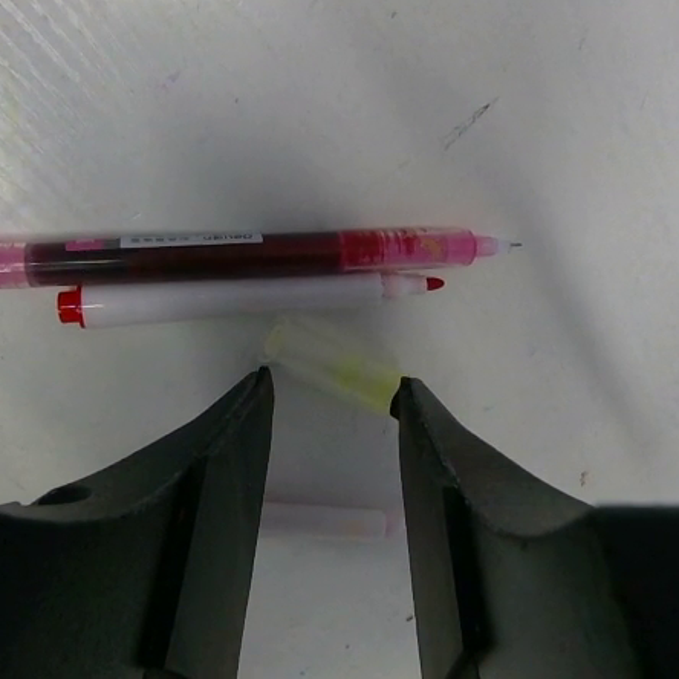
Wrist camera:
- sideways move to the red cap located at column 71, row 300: 2.2 inches to the left
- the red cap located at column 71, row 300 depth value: 5.0 inches
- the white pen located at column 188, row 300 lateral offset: 1.3 inches to the left
